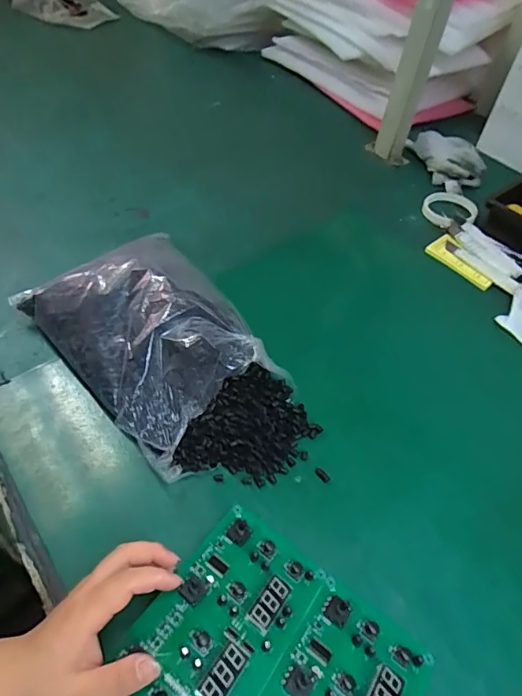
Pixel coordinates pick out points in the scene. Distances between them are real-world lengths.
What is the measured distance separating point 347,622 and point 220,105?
1030mm

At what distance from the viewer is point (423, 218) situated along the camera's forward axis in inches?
29.90

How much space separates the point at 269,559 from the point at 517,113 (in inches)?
37.35

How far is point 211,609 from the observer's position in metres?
0.355

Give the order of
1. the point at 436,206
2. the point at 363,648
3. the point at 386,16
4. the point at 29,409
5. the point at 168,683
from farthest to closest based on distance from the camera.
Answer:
the point at 386,16 > the point at 436,206 > the point at 29,409 > the point at 363,648 > the point at 168,683

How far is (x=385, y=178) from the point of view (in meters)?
0.848

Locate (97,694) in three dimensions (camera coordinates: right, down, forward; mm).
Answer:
(-104, 219, 286)

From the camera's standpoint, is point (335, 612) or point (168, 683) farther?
point (335, 612)

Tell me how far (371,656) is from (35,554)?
29.3 cm

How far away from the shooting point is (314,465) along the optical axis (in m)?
0.461

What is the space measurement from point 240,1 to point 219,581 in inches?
47.59

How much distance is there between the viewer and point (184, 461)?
444mm

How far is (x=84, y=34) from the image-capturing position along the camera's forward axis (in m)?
1.292

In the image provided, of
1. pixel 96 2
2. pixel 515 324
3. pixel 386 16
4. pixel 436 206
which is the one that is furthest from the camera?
pixel 96 2

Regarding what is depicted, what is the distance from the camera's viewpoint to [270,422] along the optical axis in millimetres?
470

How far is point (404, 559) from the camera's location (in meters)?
0.412

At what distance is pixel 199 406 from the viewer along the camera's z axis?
0.446 metres

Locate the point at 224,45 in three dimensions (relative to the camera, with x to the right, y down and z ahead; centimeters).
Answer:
(-9.7, -79.9, 119.3)

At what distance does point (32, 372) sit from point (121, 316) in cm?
12.4

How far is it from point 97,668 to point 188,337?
0.271m

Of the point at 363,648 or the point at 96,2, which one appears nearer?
the point at 363,648

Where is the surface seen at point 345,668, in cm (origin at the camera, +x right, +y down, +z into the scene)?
(6.4, 24.4, 34.3)

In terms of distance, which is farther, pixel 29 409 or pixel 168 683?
pixel 29 409
